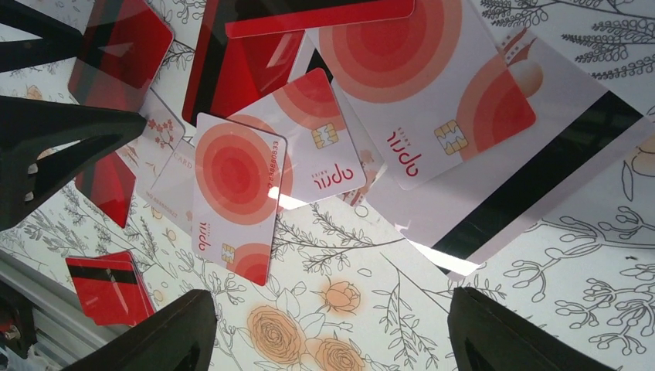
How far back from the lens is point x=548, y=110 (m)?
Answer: 0.111 m or so.
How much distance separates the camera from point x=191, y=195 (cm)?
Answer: It's roughly 19.0 cm from the lens.
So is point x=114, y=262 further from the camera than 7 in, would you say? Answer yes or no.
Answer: Yes
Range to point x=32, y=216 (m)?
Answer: Its depth is about 0.274 m.
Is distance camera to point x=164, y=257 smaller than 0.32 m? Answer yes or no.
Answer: Yes
